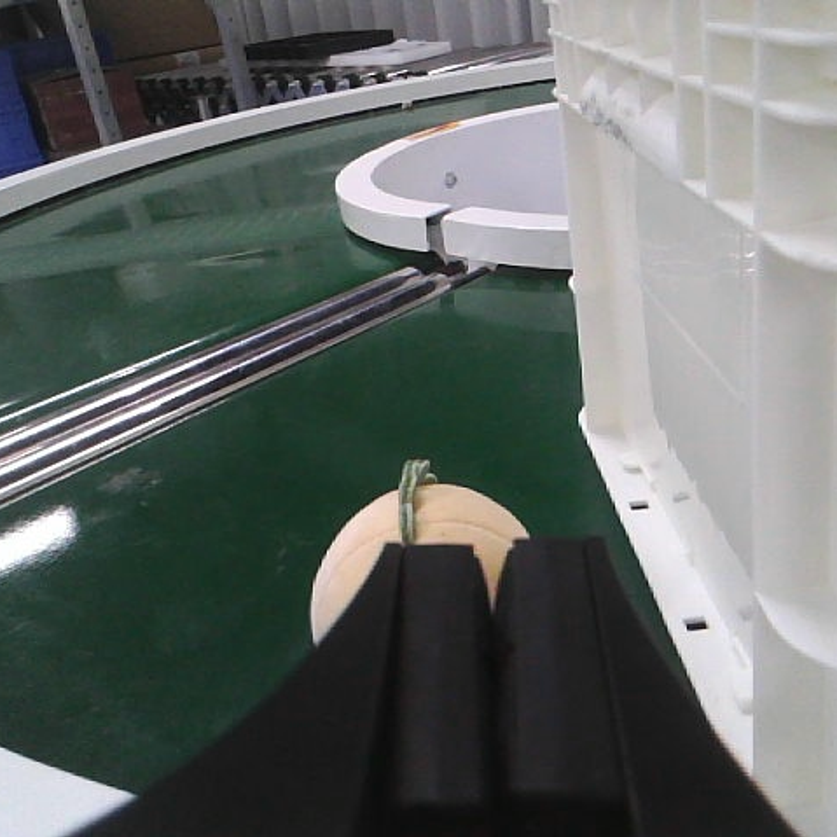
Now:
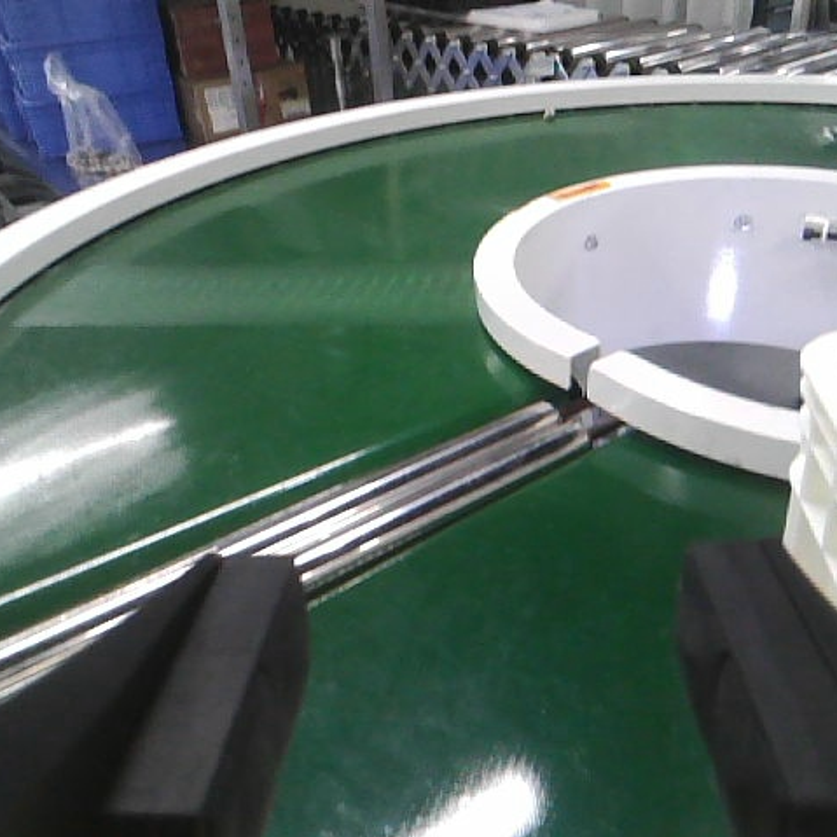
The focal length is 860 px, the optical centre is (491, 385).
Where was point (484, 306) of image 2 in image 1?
[345, 205]
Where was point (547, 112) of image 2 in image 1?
[405, 104]
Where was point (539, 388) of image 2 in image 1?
[402, 260]
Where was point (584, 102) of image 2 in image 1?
[437, 91]
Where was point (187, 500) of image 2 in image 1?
[66, 373]
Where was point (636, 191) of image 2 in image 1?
[485, 128]
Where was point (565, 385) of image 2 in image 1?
[424, 248]
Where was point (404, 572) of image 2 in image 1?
[280, 381]
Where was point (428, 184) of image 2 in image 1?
[294, 160]
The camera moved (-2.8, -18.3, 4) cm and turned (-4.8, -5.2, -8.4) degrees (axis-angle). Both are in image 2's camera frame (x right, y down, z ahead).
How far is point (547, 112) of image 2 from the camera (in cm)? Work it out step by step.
In image 1: (405, 104)
Lens distortion: small
With the camera's turn undone = (405, 104) rotated by (4.8, 5.2, 8.4) degrees = (530, 19)
Disparity in y = 19 − 112 = -93 px
Pixels from centre = 19 − 385 = -366 px
Depth = (focal length × move down − pixels from centre × move ahead) / disparity = (860 × (-18.3) − (-366) × 4) / (-93) = (-15738 − (-1464)) / (-93) = -14274 / (-93) = 153.5 cm
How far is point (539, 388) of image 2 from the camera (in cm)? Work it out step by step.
In image 1: (402, 260)
Lens distortion: small
With the camera's turn undone = (402, 260) rotated by (4.8, 5.2, 8.4) degrees = (504, 180)
Disparity in y = 180 − 388 = -208 px
Pixels from centre = 180 − 385 = -205 px
Depth = (focal length × move down − pixels from centre × move ahead) / disparity = (860 × (-18.3) − (-205) × 4) / (-208) = (-15738 − (-820)) / (-208) = -14918 / (-208) = 71.7 cm
